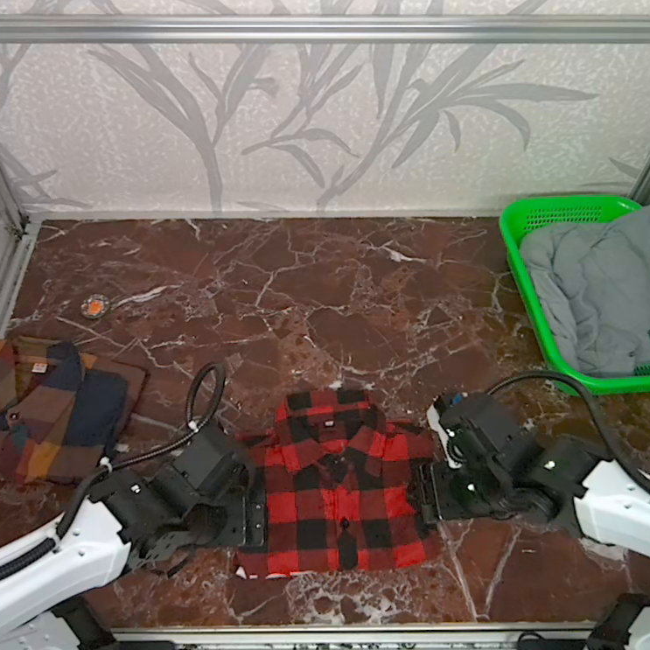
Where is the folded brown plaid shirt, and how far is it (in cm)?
(15, 373), 96.9 cm
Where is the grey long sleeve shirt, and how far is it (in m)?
(624, 293), 1.097 m
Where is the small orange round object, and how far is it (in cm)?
(93, 306), 110.2 cm
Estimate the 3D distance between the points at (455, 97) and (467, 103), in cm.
2.7
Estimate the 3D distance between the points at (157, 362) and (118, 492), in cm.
45.4
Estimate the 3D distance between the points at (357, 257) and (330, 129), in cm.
23.7
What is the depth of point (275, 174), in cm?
122.3
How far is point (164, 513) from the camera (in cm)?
59.7
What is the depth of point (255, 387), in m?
1.020
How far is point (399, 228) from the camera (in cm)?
123.9
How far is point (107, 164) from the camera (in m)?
1.204
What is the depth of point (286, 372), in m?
1.031
